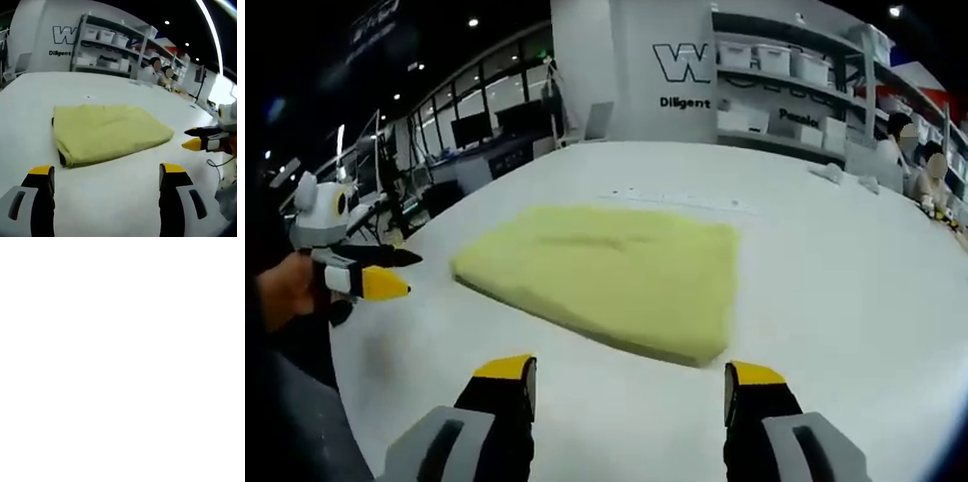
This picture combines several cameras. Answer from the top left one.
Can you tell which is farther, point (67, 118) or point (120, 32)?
point (120, 32)

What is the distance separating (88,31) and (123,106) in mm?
1958

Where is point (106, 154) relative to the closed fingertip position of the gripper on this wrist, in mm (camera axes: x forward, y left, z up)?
(70, 7, -20)

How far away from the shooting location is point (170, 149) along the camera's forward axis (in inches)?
11.06

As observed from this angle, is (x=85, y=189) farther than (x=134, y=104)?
No

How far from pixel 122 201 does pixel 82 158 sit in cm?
10.3

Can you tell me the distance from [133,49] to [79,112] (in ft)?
8.498

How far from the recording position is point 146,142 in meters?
0.257

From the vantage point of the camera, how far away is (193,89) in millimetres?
3746

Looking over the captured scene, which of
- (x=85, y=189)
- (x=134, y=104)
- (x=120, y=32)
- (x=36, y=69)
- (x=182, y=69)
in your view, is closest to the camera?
(x=85, y=189)

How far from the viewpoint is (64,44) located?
1716 mm

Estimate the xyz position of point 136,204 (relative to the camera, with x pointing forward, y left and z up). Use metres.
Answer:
(0.129, -0.036, -0.144)

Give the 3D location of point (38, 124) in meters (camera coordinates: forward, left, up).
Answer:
(0.212, 0.205, -0.018)

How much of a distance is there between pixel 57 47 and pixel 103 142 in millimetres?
2560

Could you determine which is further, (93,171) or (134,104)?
(134,104)

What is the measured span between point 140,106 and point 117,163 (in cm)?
36.3

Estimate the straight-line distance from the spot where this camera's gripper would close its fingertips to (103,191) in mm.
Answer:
71

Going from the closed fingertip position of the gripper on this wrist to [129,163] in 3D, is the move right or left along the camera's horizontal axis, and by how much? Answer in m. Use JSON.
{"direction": "right", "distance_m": 0.041}

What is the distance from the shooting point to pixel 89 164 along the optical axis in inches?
6.97

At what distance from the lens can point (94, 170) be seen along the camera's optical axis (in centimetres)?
17.2

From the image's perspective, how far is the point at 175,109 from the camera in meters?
0.679

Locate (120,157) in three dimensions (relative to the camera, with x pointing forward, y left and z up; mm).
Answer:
(215, -5, -84)

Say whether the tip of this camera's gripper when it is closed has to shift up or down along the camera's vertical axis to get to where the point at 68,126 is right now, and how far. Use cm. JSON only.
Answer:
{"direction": "up", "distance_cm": 3.1}

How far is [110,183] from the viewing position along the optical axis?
15.5cm

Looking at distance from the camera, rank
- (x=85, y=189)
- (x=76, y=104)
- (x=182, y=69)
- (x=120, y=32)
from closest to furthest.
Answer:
(x=85, y=189) < (x=76, y=104) < (x=120, y=32) < (x=182, y=69)

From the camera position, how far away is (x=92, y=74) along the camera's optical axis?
882 millimetres

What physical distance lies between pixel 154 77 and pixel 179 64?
332.7cm
